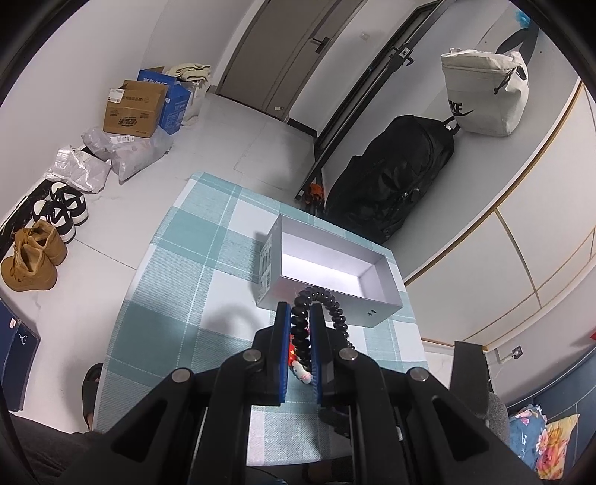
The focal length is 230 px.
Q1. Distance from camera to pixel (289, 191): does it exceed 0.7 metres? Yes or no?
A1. yes

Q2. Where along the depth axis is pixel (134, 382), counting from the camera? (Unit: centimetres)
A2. about 13 centimetres

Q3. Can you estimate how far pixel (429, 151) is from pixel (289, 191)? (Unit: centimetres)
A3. about 95 centimetres

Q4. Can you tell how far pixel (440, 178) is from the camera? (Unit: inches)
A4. about 20 inches

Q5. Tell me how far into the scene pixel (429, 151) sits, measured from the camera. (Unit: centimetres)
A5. about 44 centimetres

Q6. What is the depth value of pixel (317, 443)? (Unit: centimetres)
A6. about 17 centimetres

